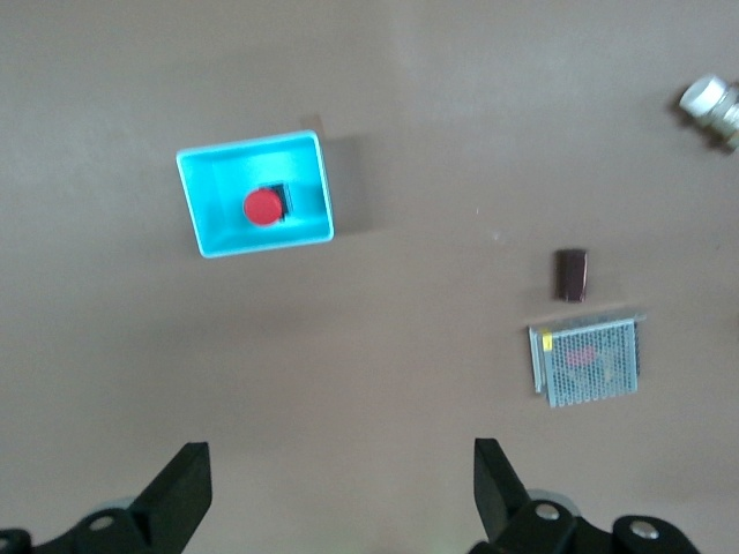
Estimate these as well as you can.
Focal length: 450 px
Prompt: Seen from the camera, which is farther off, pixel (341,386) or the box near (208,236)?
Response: pixel (341,386)

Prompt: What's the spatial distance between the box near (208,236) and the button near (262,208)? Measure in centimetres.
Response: about 8.2 cm

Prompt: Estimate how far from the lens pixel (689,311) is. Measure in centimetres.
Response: about 55.9 cm

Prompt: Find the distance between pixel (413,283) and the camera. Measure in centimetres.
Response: about 55.2 cm

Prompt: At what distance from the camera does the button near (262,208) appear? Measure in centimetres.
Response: about 45.0 cm

